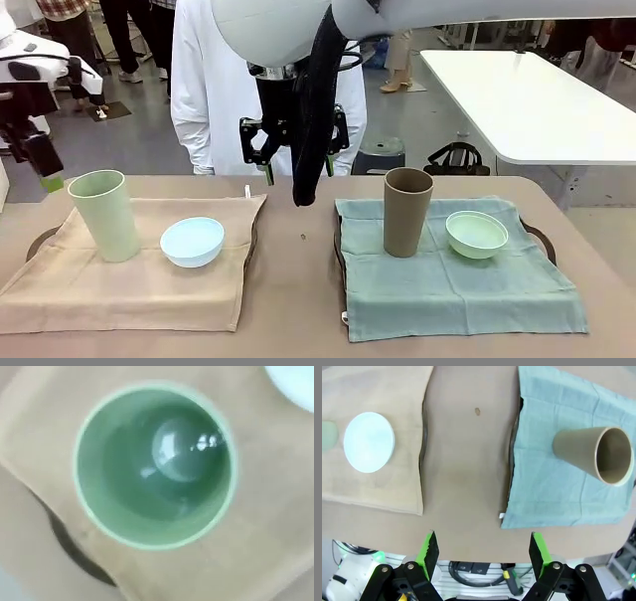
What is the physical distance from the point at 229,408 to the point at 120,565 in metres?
0.19

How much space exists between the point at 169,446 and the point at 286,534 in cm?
14.1

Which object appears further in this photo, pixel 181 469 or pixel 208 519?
pixel 181 469

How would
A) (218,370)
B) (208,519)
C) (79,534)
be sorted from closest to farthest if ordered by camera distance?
1. (208,519)
2. (218,370)
3. (79,534)

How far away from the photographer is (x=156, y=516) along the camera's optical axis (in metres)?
0.26

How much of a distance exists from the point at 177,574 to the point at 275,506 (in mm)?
121

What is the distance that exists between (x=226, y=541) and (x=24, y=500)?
221mm

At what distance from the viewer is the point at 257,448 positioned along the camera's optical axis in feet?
1.09

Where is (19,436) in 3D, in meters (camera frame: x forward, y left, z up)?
(0.362, 0.142, 0.052)

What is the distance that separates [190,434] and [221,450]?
0.105ft

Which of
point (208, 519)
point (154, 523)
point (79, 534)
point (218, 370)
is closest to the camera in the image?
point (208, 519)

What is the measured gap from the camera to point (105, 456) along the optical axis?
23.1 cm

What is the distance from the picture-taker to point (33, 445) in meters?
0.36

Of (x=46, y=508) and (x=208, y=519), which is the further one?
(x=46, y=508)

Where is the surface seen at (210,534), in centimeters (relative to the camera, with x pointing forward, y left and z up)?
(35.3, -5.2, -5.0)

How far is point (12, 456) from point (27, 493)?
0.05 metres

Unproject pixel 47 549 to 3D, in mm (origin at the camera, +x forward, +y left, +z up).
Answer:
(390, 122, -72)

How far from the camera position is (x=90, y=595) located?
0.39 m

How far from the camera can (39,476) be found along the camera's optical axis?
1.197 feet

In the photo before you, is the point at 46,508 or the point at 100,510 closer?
the point at 100,510

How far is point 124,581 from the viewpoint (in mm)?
368

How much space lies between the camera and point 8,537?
1.303 feet

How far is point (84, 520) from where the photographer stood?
37.0 centimetres
